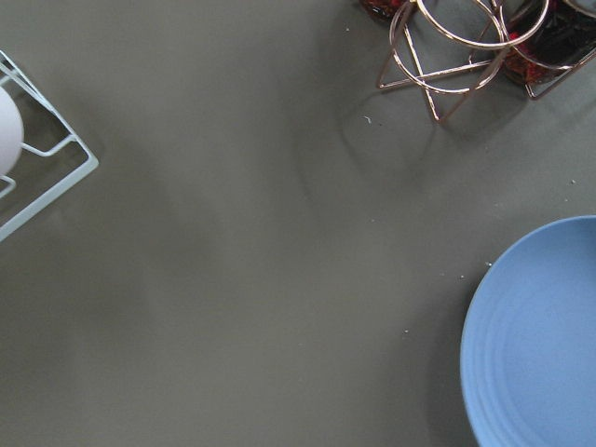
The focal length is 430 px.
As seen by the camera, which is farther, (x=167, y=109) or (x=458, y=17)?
(x=458, y=17)

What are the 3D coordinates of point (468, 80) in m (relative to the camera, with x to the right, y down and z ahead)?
(0.148, -0.126, 0.375)

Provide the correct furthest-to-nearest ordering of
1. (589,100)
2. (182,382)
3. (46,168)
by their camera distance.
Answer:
(589,100)
(46,168)
(182,382)

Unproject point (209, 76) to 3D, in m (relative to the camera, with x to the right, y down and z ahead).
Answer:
(-0.075, -0.126, 0.367)

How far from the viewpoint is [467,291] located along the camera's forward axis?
345mm

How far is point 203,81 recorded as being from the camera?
0.366 m

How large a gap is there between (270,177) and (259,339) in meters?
0.129

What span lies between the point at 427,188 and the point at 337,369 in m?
0.162

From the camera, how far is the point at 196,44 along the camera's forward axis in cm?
37.2

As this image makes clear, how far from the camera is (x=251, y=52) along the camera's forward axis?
0.372 m

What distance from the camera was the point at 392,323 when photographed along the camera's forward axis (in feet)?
1.107

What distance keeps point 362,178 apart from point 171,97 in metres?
0.173

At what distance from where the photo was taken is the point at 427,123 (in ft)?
1.205

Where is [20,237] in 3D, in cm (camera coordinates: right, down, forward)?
(-21.8, 0.9, 33.8)

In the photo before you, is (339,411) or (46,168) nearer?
(339,411)

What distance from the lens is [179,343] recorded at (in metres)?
0.328

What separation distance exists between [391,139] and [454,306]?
0.146 m

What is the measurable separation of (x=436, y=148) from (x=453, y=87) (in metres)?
0.059

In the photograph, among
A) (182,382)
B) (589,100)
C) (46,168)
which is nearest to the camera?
(182,382)

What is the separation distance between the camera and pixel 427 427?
32.5cm

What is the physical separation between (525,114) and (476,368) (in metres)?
0.218

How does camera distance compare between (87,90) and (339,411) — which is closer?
(339,411)

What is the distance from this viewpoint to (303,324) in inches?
13.15
